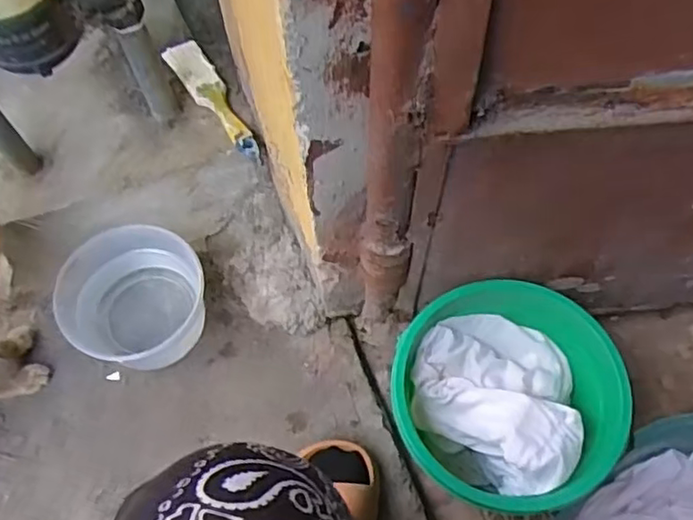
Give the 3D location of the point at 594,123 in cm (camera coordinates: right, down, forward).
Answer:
(15.1, -8.3, 39.2)

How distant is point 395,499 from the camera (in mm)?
623

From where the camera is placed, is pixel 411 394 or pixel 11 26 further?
pixel 411 394

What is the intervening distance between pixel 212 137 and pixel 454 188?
316mm

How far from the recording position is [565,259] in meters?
0.565

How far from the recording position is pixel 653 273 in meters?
0.609

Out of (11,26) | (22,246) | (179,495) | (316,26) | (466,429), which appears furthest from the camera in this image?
(22,246)

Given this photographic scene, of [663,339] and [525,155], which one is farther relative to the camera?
[663,339]

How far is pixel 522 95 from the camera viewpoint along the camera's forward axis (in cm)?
38.2

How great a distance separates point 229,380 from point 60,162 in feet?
0.969

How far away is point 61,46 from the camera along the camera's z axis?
0.549 metres

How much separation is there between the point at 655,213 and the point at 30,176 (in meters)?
0.601

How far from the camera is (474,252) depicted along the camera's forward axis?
0.546 m

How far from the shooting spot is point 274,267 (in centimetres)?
69.9

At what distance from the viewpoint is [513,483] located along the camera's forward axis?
0.556m

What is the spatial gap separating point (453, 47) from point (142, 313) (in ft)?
1.616

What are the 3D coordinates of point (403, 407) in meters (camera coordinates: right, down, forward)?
(0.047, 0.124, 0.539)

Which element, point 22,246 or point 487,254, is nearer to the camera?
point 487,254

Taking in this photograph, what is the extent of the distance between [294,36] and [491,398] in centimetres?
36.1

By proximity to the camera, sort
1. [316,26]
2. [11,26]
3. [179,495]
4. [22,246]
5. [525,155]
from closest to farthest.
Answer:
[179,495], [316,26], [525,155], [11,26], [22,246]

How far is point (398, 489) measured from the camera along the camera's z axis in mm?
630

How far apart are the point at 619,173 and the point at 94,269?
0.509m

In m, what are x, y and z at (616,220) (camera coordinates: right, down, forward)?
(0.218, -0.032, 0.521)
